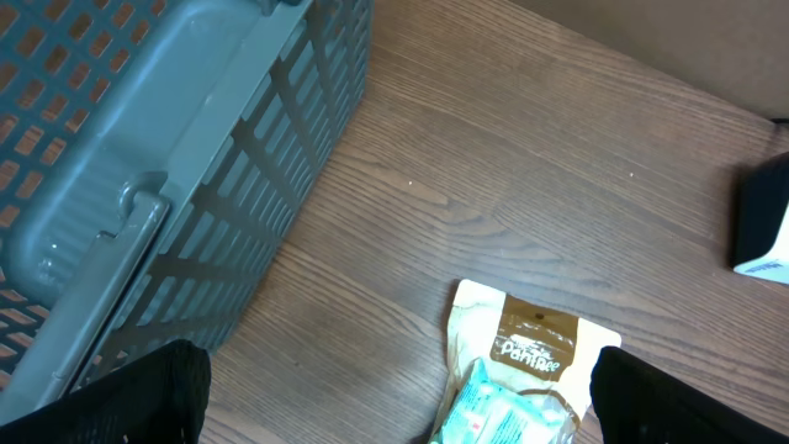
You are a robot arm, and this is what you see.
In a sideways sweep starting at the far right edge of the camera view, does the gripper line up with the beige snack pouch at pixel (535, 344) after or before its current spot?
[a] after
[b] before
b
Nudging the beige snack pouch at pixel (535, 344) so it sits further from the image's vertical centre line means moving it which way, left or right?
[a] right
[b] left
a
